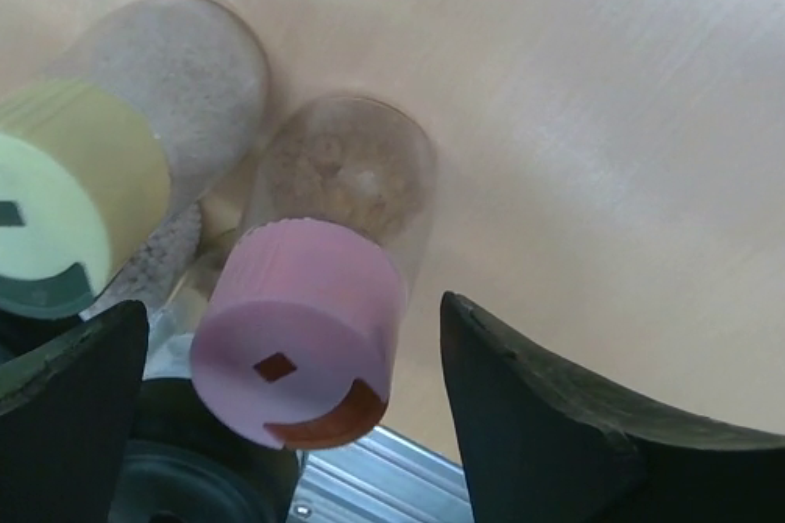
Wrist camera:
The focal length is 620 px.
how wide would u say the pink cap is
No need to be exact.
0.04 meters.
